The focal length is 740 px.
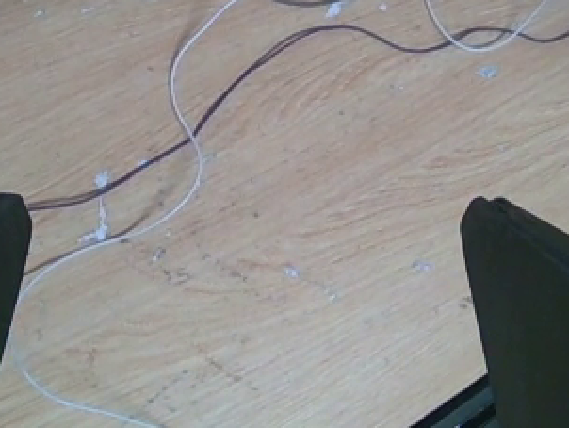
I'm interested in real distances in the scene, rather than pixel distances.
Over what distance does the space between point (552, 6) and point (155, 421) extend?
0.385 metres

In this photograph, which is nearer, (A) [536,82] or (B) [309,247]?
(B) [309,247]

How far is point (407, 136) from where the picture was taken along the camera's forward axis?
0.471 metres

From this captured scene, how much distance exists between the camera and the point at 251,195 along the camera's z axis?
0.431 metres

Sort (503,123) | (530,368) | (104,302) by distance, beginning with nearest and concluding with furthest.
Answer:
1. (530,368)
2. (104,302)
3. (503,123)

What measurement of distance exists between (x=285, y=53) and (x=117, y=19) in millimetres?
103

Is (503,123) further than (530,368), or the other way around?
(503,123)

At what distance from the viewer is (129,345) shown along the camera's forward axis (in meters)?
0.400

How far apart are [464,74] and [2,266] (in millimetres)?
408

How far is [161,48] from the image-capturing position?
417 millimetres

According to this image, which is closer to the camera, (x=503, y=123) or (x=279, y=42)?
(x=279, y=42)

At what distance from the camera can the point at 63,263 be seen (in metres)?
0.390

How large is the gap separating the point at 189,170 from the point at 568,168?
26.5 cm

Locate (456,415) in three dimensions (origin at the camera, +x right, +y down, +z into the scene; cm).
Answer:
(10.4, 12.1, 46.8)

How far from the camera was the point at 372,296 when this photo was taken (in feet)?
1.490

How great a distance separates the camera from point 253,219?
1.411ft

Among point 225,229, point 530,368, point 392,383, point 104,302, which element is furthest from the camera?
point 392,383

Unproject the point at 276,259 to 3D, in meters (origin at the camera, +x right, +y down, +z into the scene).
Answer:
(-0.005, 0.025, 0.434)

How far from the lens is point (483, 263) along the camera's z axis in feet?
0.457

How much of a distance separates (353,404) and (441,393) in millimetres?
59

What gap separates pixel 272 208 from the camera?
0.435 meters

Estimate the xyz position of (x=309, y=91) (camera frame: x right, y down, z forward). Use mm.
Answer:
(15, -75, 449)

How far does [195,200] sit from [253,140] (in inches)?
1.99
